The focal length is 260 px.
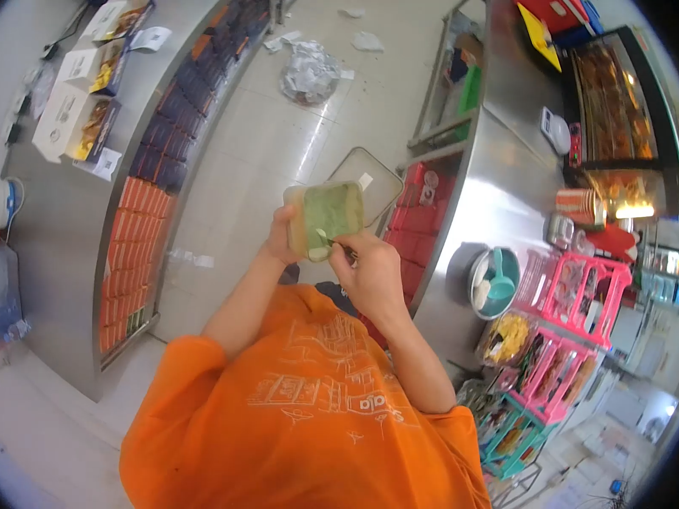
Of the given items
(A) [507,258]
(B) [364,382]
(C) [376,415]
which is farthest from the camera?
(A) [507,258]

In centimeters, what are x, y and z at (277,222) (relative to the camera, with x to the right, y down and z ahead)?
(-8.3, -4.3, 34.1)

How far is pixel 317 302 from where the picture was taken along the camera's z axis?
534mm

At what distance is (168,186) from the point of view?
0.949 meters

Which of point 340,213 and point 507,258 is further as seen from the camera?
point 507,258

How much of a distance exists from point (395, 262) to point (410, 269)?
732mm

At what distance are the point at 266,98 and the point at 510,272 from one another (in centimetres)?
139.4

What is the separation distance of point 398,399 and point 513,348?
2.385ft

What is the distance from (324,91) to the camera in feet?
4.002

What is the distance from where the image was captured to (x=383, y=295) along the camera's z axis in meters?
0.283

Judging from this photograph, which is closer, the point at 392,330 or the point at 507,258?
the point at 392,330

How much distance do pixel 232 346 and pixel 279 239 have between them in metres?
0.181

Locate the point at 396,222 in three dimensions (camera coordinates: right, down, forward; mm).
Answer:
(272, -150, 1208)

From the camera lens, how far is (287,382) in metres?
0.264

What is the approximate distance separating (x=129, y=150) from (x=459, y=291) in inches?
39.32

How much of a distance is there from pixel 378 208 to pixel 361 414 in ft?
0.952

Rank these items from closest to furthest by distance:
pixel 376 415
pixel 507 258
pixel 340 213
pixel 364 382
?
pixel 376 415 < pixel 364 382 < pixel 340 213 < pixel 507 258

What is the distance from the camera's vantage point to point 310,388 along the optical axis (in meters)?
0.261

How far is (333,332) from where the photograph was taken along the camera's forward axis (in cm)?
40.6

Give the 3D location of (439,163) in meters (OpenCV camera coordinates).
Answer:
(0.511, -0.458, 1.192)

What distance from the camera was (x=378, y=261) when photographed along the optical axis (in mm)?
279

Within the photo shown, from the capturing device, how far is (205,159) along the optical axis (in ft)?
3.854
